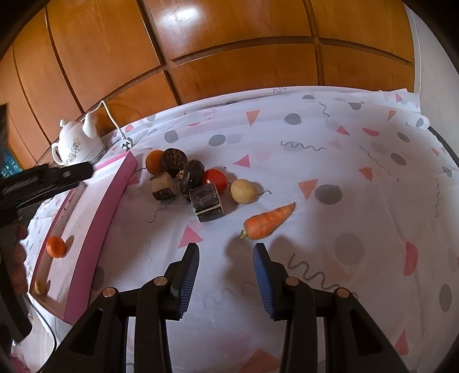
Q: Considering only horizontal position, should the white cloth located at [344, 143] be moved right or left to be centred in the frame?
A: left
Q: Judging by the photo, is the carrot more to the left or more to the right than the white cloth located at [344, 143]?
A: left
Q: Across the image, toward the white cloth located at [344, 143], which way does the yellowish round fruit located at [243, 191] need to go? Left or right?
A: right
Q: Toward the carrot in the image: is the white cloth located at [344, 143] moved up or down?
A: down
